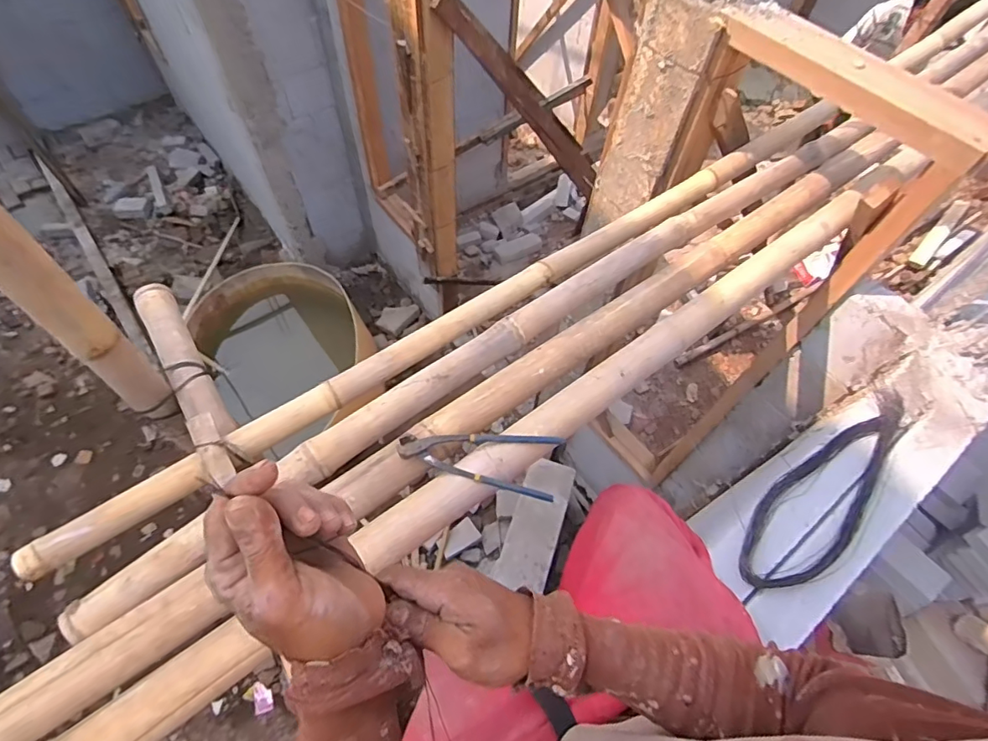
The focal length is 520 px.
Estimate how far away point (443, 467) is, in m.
0.680
